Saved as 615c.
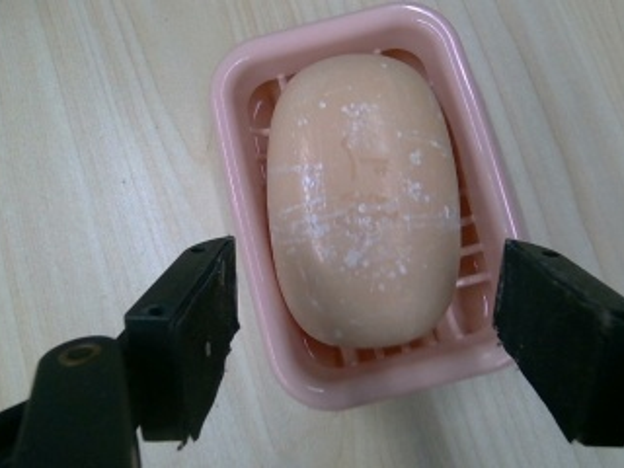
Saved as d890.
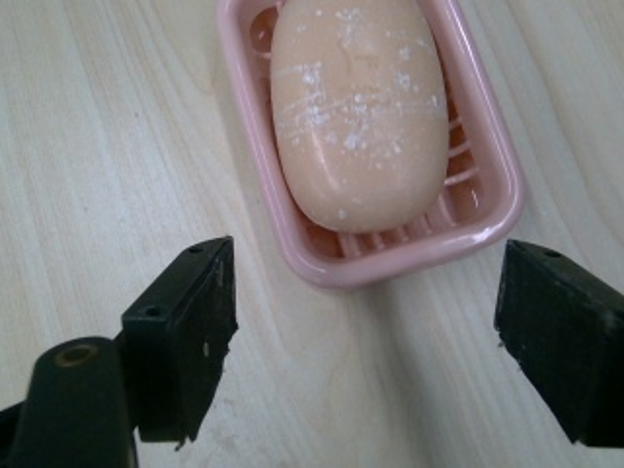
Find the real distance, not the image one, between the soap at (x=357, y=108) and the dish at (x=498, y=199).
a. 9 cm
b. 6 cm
b.
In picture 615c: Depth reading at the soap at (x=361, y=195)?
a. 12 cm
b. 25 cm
a.
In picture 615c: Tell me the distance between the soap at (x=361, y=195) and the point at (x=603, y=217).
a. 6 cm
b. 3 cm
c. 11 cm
c.
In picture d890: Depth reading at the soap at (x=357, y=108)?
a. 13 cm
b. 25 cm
a.
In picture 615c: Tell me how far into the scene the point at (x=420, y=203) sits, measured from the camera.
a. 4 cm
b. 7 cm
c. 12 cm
c.
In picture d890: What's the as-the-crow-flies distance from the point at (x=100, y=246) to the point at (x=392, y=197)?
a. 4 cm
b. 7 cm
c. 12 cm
c.
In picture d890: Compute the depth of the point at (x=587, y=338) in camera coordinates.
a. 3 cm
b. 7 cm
b.
